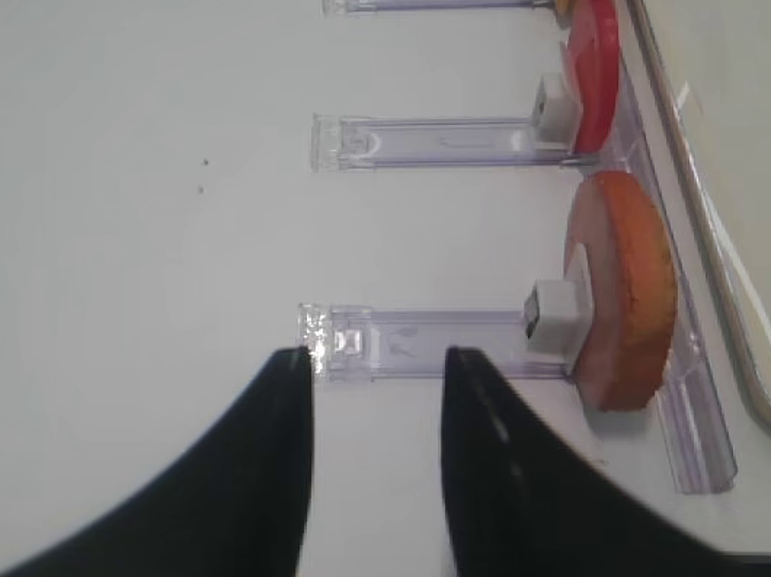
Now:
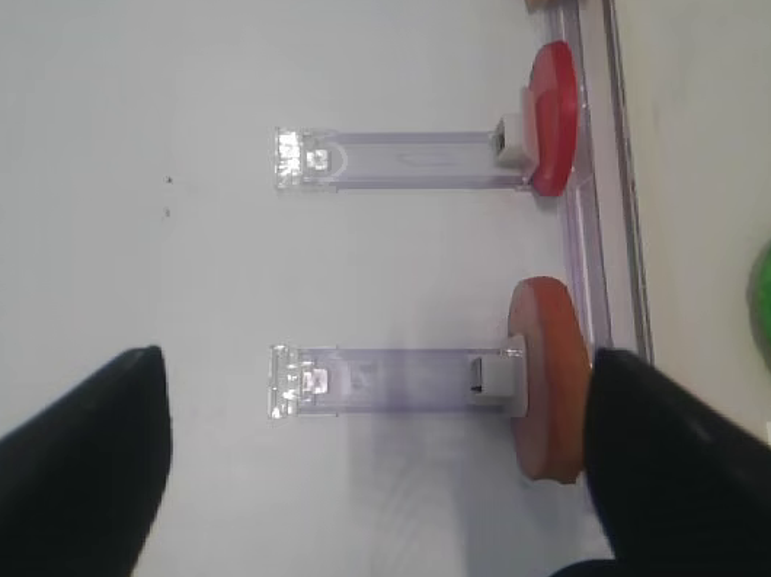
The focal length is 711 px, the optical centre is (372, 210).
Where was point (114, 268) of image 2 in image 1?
[140, 234]
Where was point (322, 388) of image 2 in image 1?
[355, 349]
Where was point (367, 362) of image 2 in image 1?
[405, 326]
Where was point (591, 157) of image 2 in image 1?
[637, 134]
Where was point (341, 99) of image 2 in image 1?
[379, 94]
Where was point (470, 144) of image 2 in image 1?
[509, 126]
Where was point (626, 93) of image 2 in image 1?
[665, 81]
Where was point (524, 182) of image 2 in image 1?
[569, 153]
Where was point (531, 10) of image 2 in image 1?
[563, 26]
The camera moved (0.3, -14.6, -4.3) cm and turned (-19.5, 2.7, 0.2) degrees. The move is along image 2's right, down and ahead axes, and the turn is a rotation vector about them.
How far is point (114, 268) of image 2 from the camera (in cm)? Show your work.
Match in image 1: (140, 234)
Lens distortion: small
With the camera's turn undone = (140, 234) rotated by (19.5, -2.7, -0.2) degrees = (89, -16)
Shift in y = -16 − 268 = -284 px
Pixels from centre = -16 − 210 = -226 px
Depth = (focal length × move down − pixels from centre × move ahead) ÷ shift = (711 × (-14.6) − (-226) × (-4.3)) ÷ (-284) = (-10380.6 − 971.8) ÷ (-284) = -11352.4 ÷ (-284) = 40.0 cm
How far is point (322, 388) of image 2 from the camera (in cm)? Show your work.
Match in image 1: (355, 349)
Lens distortion: small
With the camera's turn undone = (355, 349) rotated by (19.5, -2.7, -0.2) degrees = (321, 105)
Shift in y = 105 − 388 = -283 px
Pixels from centre = 105 − 210 = -105 px
Depth = (focal length × move down − pixels from centre × move ahead) ÷ shift = (711 × (-14.6) − (-105) × (-4.3)) ÷ (-283) = (-10380.6 − 451.5) ÷ (-283) = -10832.1 ÷ (-283) = 38.3 cm
